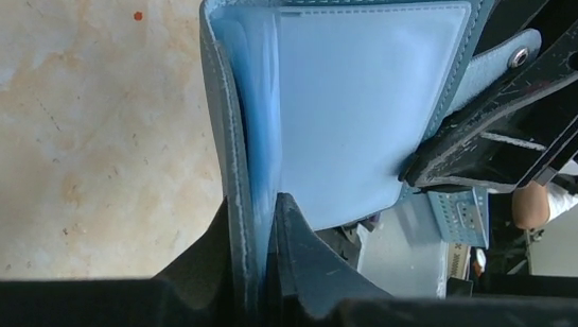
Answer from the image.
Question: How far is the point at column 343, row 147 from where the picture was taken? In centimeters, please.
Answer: about 14.9 centimeters

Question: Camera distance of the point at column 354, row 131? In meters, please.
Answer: about 0.146 meters

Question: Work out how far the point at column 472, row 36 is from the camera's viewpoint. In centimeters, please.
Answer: about 13.5 centimeters

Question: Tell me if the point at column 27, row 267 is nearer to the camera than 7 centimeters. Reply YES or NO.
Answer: NO

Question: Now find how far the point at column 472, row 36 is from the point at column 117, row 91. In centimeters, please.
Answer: about 17.1 centimeters

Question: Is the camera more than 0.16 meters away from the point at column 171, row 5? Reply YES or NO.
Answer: YES

